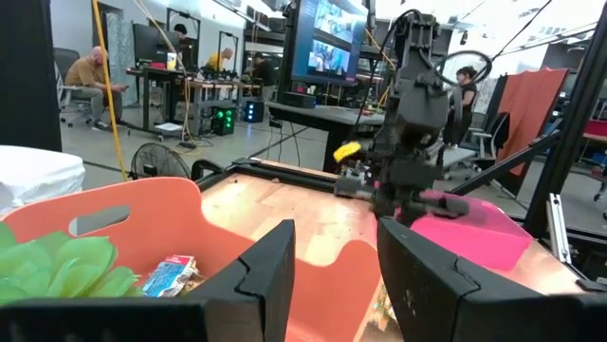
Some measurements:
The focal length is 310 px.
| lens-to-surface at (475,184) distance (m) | 0.71 |
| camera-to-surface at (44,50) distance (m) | 1.94 |
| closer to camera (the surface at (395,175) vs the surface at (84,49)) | surface at (395,175) |
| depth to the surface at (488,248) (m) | 0.52 |
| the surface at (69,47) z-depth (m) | 4.58 |
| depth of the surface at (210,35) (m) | 5.18 |
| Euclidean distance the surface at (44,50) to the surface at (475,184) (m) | 2.54 |
